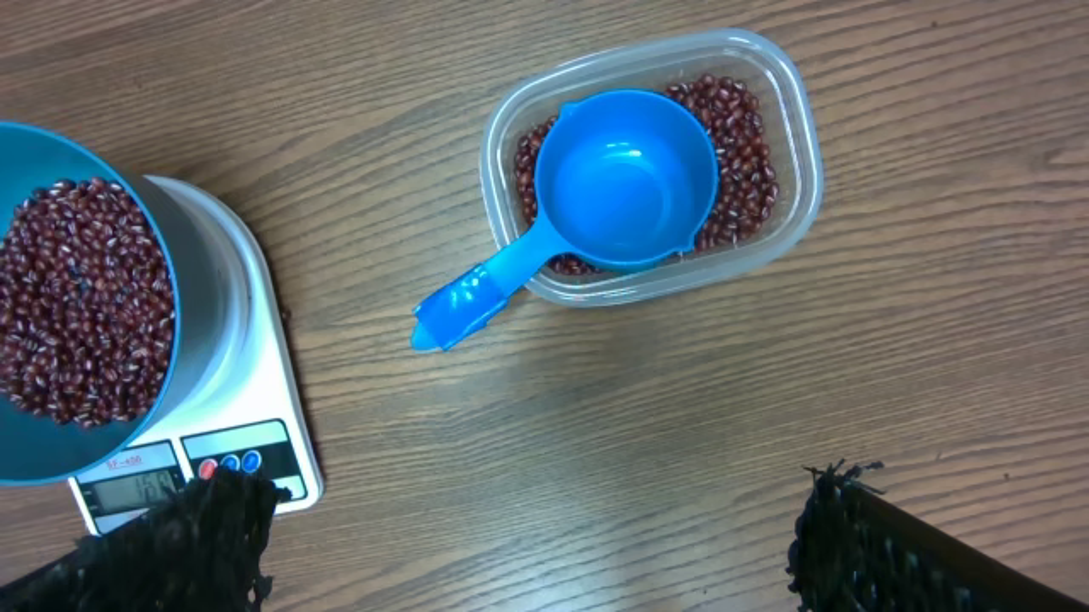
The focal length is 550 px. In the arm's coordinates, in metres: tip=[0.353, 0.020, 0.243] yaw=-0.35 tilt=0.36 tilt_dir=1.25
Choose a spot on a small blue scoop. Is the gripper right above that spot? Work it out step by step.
Small blue scoop: pixel (625, 177)
Going straight down, the gripper lands at: (547, 330)
Gap right in the image ~ 0.044 m
Gap up in the image ~ 0.090 m
Image right, in the arm's axes = (cos(yaw), sin(yaw)) = (cos(-0.35), sin(-0.35)) = (0.939, -0.343)
Image up, in the arm's axes = (-sin(yaw), cos(yaw)) = (0.343, 0.939)
Move = gap right * image right + gap up * image up = 0.044 * (0.939, -0.343) + 0.090 * (0.343, 0.939) = (0.072, 0.069) m
New position = tip + move = (0.353, 0.020) + (0.072, 0.069) = (0.425, 0.089) m
Length of the move = sqrt(0.072**2 + 0.069**2) = 0.100 m
Lined up (within 0.02 m)? 0.100 >= 0.02, so no
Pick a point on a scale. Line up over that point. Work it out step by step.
Scale: pixel (232, 427)
Going straight down, the gripper lands at: (547, 330)
Gap right in the image ~ -0.192 m
Gap up in the image ~ -0.058 m
Image right, in the arm's axes = (cos(yaw), sin(yaw)) = (cos(-0.35), sin(-0.35)) = (0.939, -0.343)
Image up, in the arm's axes = (-sin(yaw), cos(yaw)) = (0.343, 0.939)
Move = gap right * image right + gap up * image up = -0.192 * (0.939, -0.343) + (-0.058) * (0.343, 0.939) = (-0.200, 0.011) m
New position = tip + move = (0.353, 0.020) + (-0.200, 0.011) = (0.153, 0.031) m
Length of the move = sqrt((-0.200)**2 + 0.011**2) = 0.200 m
Lined up to begin with (within 0.02 m)? 0.200 >= 0.02, so no
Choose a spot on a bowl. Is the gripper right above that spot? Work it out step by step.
Bowl: pixel (735, 53)
Going straight down, the gripper lands at: (547, 330)
Gap right in the image ~ 0.091 m
Gap up in the image ~ 0.143 m
Image right, in the arm's axes = (cos(yaw), sin(yaw)) = (cos(-0.35), sin(-0.35)) = (0.939, -0.343)
Image up, in the arm's axes = (-sin(yaw), cos(yaw)) = (0.343, 0.939)
Move = gap right * image right + gap up * image up = 0.091 * (0.939, -0.343) + 0.143 * (0.343, 0.939) = (0.134, 0.103) m
New position = tip + move = (0.353, 0.020) + (0.134, 0.103) = (0.487, 0.123) m
Length of the move = sqrt(0.134**2 + 0.103**2) = 0.169 m
Lined up (within 0.02 m)? 0.169 >= 0.02, so no
